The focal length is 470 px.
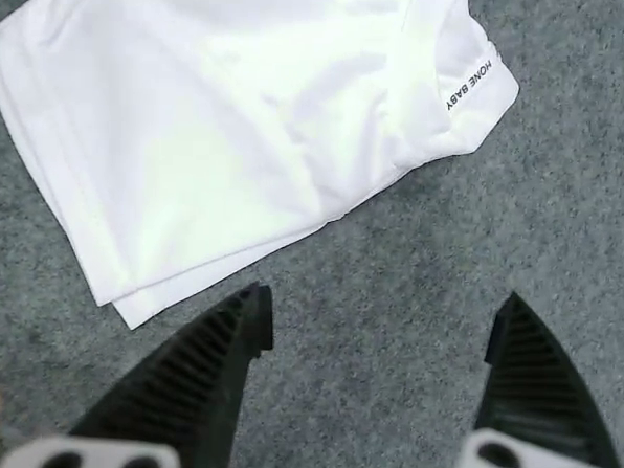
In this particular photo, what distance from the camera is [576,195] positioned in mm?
296

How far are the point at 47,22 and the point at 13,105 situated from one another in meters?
0.033

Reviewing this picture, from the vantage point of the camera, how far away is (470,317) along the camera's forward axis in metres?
0.284

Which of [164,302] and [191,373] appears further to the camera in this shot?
[164,302]

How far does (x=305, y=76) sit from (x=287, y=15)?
0.026m

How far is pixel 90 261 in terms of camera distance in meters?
0.196

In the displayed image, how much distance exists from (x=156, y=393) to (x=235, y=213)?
0.131 m

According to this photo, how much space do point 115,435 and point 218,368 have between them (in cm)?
2.4

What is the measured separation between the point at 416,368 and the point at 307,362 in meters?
0.070

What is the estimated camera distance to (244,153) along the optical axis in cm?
21.0

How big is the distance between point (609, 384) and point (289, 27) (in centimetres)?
33.2

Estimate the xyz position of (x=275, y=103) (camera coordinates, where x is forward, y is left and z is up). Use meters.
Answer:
(0.211, 0.016, 0.058)

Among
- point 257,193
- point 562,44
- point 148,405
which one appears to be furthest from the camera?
point 562,44

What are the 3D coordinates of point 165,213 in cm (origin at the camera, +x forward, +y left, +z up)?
(20.3, 6.3, 0.9)

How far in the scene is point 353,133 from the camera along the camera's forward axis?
9.02 inches

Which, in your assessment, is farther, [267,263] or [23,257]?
[267,263]

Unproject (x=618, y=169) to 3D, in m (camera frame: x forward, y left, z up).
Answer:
(0.304, -0.193, 0.041)

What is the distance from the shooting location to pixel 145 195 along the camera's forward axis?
0.198 m

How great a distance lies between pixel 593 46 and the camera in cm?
27.5

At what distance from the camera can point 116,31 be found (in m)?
0.182

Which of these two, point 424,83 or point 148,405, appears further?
point 424,83

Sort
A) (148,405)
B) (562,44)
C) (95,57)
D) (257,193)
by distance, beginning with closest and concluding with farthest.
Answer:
(148,405)
(95,57)
(257,193)
(562,44)

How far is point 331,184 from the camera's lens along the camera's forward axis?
230mm
